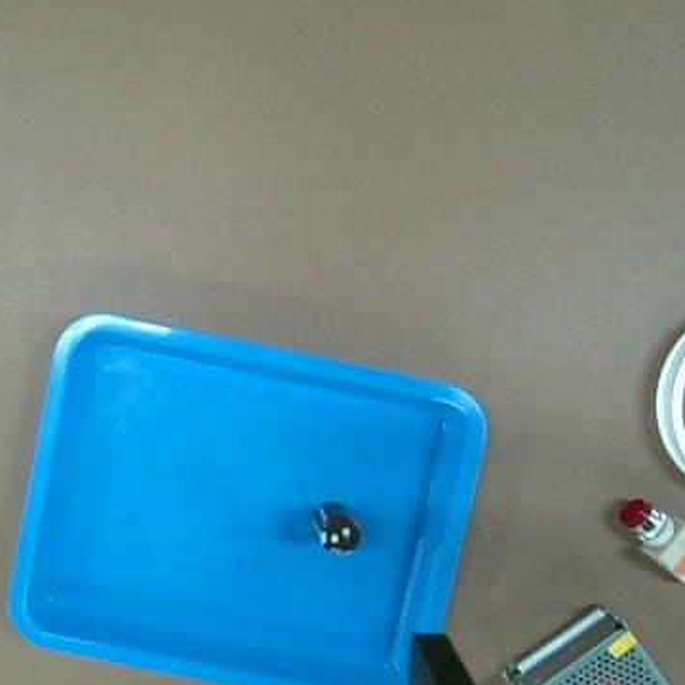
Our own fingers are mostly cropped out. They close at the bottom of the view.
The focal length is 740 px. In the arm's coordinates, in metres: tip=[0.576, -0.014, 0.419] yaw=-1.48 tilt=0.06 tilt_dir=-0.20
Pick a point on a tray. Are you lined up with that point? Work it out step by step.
Tray: pixel (195, 645)
Going straight down, the gripper lands at: (218, 455)
Error right in the picture ≈ -0.021 m
Error up in the picture ≈ -0.152 m
Picture right, in the arm's axes = (cos(yaw), sin(yaw)) = (cos(-1.48), sin(-1.48)) = (0.091, -0.996)
Picture up, in the arm's axes = (-sin(yaw), cos(yaw)) = (0.996, 0.091)
Move = error right × picture right + error up × picture up = -0.021 × (0.091, -0.996) + (-0.152) × (0.996, 0.091) = (-0.153, 0.007) m
Goal = tip + move = (0.576, -0.014) + (-0.153, 0.007) = (0.423, -0.007) m
Length of the move = √((-0.153)² + 0.007²) = 0.153 m
Lined up (within 0.02 m)? 0.153 ≥ 0.02, so no
